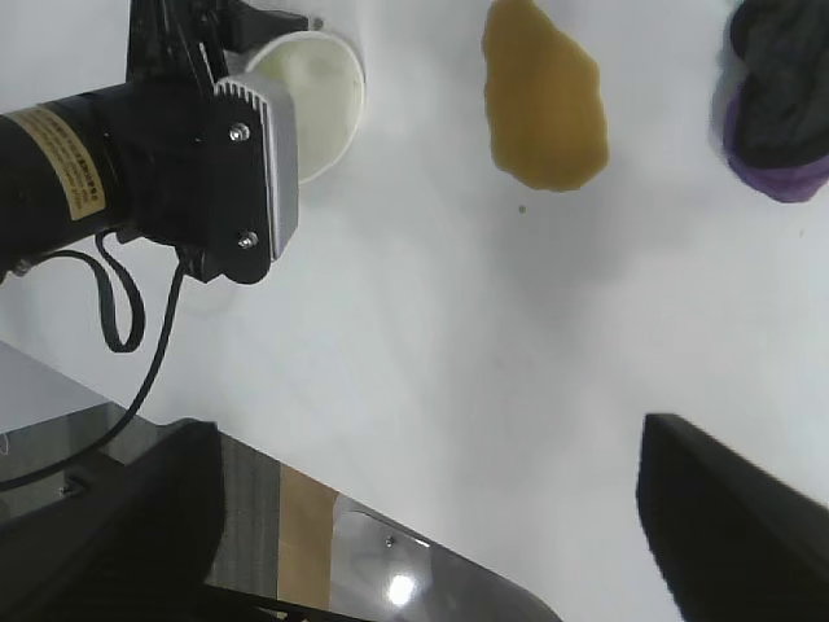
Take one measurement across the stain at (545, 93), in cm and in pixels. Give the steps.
Physical size ≈ 5.8 cm
Opposite edges: (486, 99), (599, 89)
Size in pixels = √((599 - 486)² + (99 - 89)²) = 113 px
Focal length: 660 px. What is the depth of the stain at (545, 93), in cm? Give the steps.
Distance = focal length × physical size / size in pixels = 660 × 5.8 / 113 = 33.9 cm
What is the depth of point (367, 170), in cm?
39.4
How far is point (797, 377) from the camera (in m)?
0.283
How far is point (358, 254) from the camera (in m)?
0.405
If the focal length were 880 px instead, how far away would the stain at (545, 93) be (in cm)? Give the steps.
Distance = focal length × physical size / size in pixels = 880 × 5.8 / 113 = 45.2 cm
